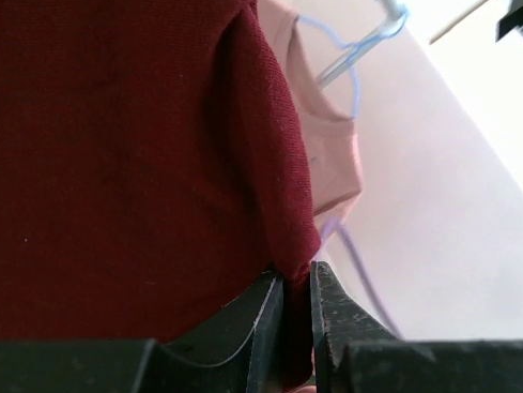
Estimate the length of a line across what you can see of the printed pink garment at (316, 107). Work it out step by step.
Actual size ~ 32.9 cm
Endpoints: (288, 6), (346, 215)
Apparent size = sqrt((346 - 288)**2 + (215 - 6)**2) = 217 px
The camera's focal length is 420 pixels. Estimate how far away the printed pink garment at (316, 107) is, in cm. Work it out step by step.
Distance = focal length * actual size / apparent size = 420 * 32.9 / 217 = 63.7 cm
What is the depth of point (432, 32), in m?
1.409
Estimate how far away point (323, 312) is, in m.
0.094
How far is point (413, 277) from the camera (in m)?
0.802
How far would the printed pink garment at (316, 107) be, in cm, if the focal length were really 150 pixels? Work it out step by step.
Distance = focal length * actual size / apparent size = 150 * 32.9 / 217 = 22.7 cm
